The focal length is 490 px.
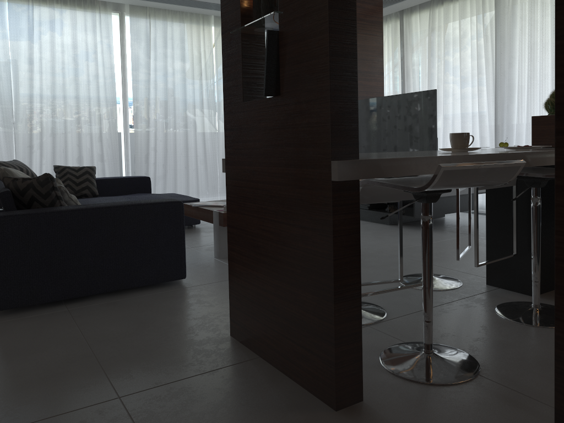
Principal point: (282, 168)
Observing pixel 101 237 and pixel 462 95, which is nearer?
pixel 101 237

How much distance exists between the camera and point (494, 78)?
17.7 ft

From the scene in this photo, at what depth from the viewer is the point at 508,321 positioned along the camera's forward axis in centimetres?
216

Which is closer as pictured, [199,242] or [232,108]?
[232,108]

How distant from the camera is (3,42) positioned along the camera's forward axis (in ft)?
17.2

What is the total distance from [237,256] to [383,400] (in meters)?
0.77

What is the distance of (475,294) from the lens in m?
2.57

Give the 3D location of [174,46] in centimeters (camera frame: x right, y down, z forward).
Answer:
(-138, -156, 626)

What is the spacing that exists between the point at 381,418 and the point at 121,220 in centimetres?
178

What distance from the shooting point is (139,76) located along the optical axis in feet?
19.7

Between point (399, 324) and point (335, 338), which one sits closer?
point (335, 338)

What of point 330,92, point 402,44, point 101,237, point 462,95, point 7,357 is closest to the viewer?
point 330,92

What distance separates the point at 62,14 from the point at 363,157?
505 centimetres

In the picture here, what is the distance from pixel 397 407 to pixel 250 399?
1.50 ft

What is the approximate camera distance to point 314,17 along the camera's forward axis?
148 centimetres

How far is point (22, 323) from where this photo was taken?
229 cm

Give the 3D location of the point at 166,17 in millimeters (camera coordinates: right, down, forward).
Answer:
(-1458, -1888, 6117)

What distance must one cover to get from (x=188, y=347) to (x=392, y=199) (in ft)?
3.34

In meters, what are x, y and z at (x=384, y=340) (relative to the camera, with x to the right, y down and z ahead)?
(0.42, 0.71, 2.00)

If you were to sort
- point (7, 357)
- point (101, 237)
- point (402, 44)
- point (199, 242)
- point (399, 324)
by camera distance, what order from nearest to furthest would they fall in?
point (7, 357) → point (399, 324) → point (101, 237) → point (199, 242) → point (402, 44)

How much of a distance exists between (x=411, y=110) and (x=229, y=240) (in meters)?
3.14

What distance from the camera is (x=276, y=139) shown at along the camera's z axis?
5.55 ft

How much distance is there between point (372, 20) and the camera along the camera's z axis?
576 centimetres
